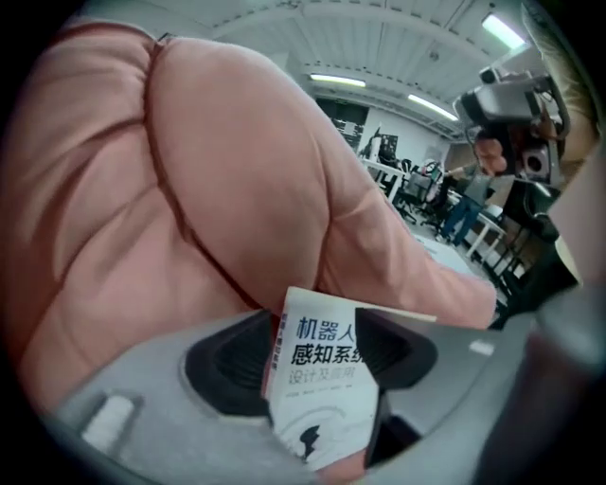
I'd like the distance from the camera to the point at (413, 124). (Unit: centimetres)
321
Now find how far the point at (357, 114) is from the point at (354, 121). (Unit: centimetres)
28
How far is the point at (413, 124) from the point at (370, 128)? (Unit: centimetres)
149
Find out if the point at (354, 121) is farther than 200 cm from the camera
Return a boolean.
True
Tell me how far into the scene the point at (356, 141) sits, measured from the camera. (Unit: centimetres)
403
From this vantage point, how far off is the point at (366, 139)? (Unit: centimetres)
385
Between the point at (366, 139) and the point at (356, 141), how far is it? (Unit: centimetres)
35
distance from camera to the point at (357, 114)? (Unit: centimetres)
362
